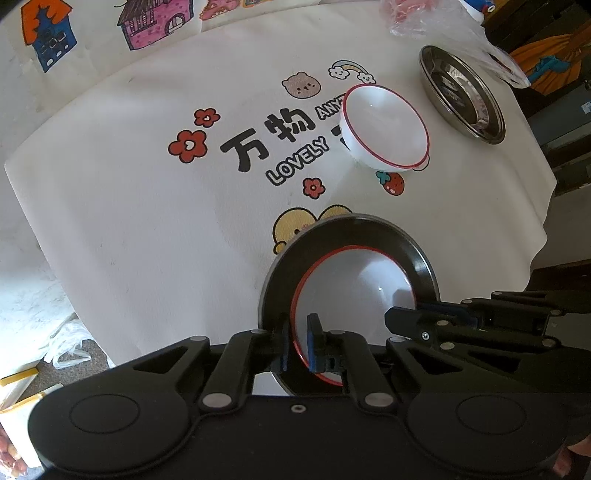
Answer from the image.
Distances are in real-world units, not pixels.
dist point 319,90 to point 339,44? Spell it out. four inches
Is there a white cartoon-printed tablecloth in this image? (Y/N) Y
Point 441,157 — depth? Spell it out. ten inches
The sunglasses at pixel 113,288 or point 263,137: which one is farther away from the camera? can't see any sunglasses
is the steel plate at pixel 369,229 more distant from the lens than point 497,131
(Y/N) N
